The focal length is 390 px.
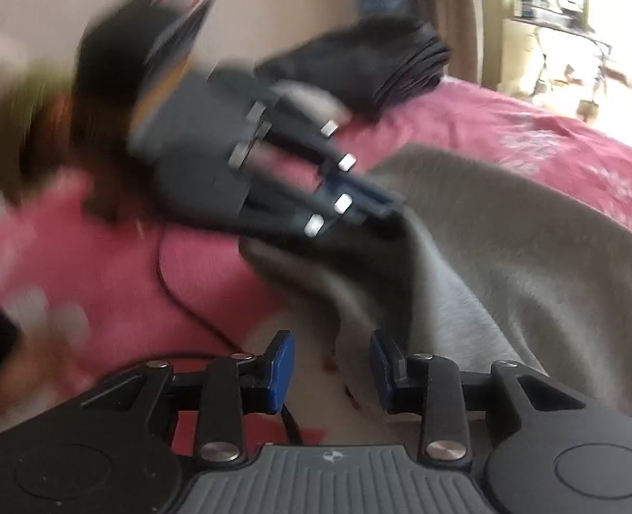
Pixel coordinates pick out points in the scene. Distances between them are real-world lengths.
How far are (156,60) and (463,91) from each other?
54.7cm

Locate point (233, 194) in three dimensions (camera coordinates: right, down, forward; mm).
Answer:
(-39, -29, 179)

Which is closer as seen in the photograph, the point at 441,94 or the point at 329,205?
the point at 329,205

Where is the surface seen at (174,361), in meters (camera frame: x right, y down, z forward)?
(-0.104, 0.077, 0.263)

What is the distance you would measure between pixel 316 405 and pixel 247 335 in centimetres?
7.6

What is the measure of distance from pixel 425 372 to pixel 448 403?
0.019 metres

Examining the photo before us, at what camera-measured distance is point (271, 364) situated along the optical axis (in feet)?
0.321

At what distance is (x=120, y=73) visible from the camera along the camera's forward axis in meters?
0.129

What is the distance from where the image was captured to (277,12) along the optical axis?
1.188 meters

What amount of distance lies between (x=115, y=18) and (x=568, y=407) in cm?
19.6

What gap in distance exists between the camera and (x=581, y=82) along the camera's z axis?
6.195 feet

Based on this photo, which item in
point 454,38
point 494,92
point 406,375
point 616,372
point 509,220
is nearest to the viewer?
point 406,375

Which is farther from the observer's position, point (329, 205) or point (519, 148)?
point (519, 148)

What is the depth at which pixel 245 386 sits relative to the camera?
88 mm

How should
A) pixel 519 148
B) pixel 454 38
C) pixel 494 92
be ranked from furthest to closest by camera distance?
pixel 454 38, pixel 494 92, pixel 519 148

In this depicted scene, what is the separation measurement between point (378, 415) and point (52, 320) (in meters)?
0.317

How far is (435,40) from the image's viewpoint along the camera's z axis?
0.515 m

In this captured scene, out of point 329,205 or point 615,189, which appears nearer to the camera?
point 329,205

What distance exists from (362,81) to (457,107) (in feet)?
0.482

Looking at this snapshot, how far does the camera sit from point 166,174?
16.6cm

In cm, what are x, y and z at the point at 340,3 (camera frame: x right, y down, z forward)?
(8.5, -101.2, 131.0)

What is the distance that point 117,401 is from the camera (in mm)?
72

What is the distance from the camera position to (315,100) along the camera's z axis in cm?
48.4
